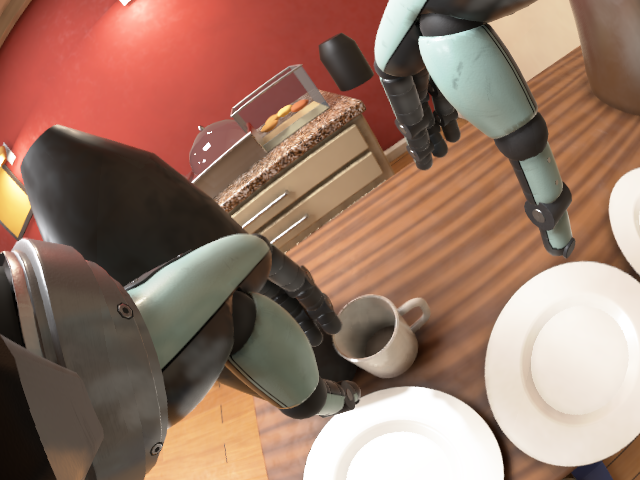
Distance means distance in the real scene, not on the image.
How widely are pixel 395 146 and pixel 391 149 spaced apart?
1.78 inches

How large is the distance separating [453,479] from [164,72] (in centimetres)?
225.2

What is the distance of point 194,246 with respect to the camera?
22.1cm

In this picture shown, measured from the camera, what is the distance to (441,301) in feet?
1.279

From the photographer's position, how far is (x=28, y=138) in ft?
4.244

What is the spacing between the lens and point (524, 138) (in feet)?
0.244

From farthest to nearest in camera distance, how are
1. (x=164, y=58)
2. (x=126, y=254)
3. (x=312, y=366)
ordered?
(x=164, y=58) → (x=126, y=254) → (x=312, y=366)

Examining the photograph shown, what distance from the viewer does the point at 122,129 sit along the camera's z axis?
5.241 ft

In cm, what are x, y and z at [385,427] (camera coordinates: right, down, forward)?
(8.4, 24.1, 30.3)

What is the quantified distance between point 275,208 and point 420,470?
3.326 feet

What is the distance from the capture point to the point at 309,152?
1.054 meters

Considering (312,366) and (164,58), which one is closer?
(312,366)

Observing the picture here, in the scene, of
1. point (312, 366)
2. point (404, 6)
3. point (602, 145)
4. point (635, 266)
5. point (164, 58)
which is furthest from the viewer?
point (164, 58)

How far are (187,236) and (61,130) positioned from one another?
0.540 ft

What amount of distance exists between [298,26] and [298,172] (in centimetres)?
130.7

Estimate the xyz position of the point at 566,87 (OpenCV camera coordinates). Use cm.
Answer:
(65.9, -40.8, 47.5)

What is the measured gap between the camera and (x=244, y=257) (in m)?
0.105

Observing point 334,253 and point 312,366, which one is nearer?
point 312,366

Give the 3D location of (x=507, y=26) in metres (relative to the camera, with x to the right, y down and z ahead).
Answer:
(1.054, -1.200, 1.023)

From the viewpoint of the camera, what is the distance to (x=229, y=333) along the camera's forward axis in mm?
75

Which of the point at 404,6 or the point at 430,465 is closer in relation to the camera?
the point at 404,6

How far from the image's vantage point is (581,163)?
1.166 feet

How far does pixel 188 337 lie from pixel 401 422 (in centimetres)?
34.0
